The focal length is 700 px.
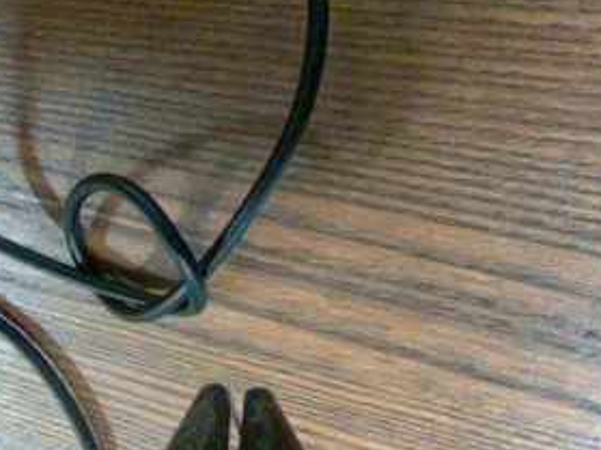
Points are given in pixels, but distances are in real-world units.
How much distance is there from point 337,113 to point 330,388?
5.6 cm

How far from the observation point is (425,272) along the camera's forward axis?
0.134 m

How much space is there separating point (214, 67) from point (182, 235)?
1.44 inches

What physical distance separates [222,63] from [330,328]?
5.7 cm

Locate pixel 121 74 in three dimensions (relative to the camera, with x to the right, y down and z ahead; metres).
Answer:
(-0.038, -0.032, 0.144)

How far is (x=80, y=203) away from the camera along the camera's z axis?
0.155 m

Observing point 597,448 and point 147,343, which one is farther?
point 147,343

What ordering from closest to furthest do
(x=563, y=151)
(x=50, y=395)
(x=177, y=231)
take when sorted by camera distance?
1. (x=563, y=151)
2. (x=177, y=231)
3. (x=50, y=395)

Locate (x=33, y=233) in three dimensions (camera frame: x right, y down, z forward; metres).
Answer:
(-0.064, 0.002, 0.162)

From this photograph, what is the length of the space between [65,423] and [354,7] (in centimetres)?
12.1

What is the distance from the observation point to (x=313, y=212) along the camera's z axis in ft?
0.453

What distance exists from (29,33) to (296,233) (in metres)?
0.075

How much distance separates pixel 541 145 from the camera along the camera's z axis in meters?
0.122

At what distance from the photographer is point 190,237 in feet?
0.487

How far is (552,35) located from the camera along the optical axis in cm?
11.7

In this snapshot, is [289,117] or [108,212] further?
[108,212]

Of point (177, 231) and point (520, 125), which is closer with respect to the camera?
point (520, 125)

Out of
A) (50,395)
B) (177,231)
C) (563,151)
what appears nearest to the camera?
(563,151)

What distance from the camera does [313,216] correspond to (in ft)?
0.454

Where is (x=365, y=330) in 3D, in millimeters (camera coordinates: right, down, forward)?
(12, 20, 141)

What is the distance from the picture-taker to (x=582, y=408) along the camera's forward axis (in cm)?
13.1

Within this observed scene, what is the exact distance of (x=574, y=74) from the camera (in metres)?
0.117

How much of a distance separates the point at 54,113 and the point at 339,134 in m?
0.066
